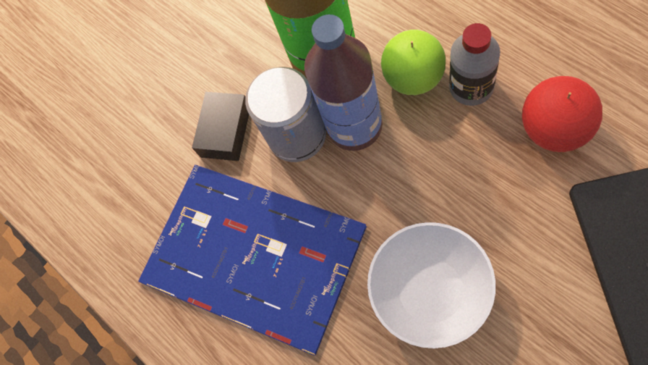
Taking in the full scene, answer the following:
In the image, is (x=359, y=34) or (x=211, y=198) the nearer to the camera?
(x=211, y=198)

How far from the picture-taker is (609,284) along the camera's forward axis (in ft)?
2.20

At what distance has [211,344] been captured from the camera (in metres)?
0.73

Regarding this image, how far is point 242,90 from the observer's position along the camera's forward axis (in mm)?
838

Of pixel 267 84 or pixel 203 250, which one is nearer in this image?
pixel 267 84

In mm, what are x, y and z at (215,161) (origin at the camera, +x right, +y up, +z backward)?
(-137, 26, -809)

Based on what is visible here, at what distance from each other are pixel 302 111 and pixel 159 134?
0.788 ft

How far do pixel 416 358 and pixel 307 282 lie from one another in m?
0.14

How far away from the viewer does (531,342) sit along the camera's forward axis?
0.68 meters

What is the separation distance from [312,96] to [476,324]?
0.969 ft

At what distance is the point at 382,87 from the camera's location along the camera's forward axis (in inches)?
31.76

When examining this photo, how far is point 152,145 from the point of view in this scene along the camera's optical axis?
83.2cm

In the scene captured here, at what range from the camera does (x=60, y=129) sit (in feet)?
2.84

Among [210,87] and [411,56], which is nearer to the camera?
[411,56]

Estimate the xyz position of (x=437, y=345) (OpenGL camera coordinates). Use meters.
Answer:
(0.115, -0.164, -0.647)

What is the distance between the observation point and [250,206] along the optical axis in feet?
2.53

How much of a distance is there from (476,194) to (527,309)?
139 mm
